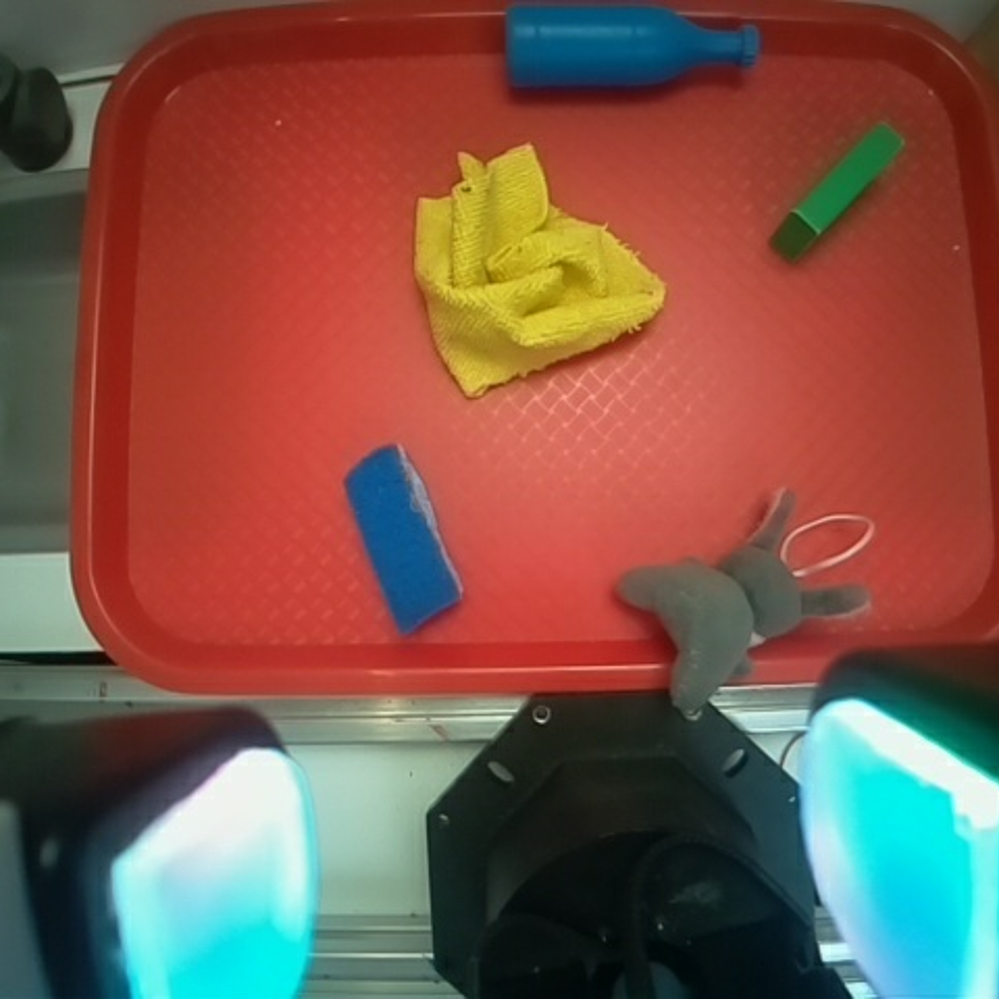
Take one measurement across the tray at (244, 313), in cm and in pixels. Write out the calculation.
Physical size ≈ 26.0 cm
Edges: (557, 96), (563, 689)
Size in the image = √((563 − 557)² + (689 − 96)²) = 593 px
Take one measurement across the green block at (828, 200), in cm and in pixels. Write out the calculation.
Physical size ≈ 6.9 cm
Edges: (779, 253), (893, 132)
Size in the image = √((893 − 779)² + (253 − 132)²) = 166 px
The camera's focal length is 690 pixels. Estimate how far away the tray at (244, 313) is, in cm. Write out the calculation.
Depth = focal length × physical size ÷ size in the image = 690 × 26.0 ÷ 593 = 30.3 cm
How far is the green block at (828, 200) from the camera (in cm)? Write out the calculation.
Depth = focal length × physical size ÷ size in the image = 690 × 6.9 ÷ 166 = 28.7 cm
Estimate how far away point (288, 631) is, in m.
0.286
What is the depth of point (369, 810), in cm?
28.6
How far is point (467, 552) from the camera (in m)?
0.289
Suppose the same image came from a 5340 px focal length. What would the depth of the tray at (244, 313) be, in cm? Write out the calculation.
Depth = focal length × physical size ÷ size in the image = 5340 × 26.0 ÷ 593 = 234.1 cm
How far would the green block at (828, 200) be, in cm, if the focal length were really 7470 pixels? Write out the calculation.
Depth = focal length × physical size ÷ size in the image = 7470 × 6.9 ÷ 166 = 310.5 cm
